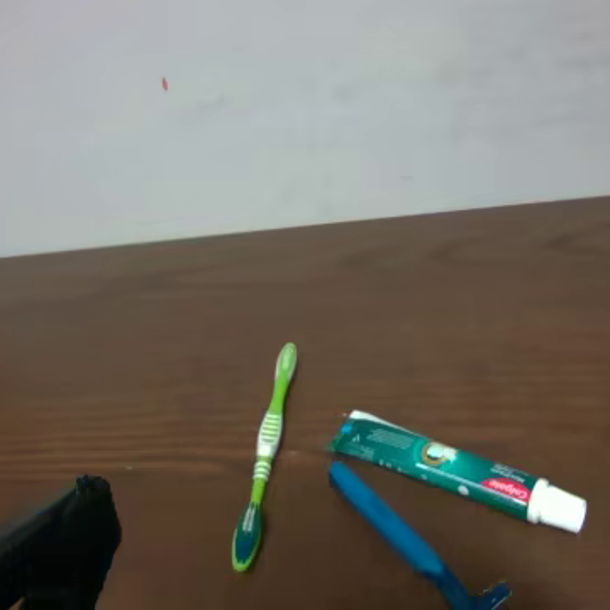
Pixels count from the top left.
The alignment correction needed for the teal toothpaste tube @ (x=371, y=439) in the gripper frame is 5 mm right and 136 mm down.
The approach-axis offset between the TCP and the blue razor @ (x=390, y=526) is 118 mm.
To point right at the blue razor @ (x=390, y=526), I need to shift 14 mm right and 137 mm down.
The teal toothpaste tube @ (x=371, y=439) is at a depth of 316 mm.
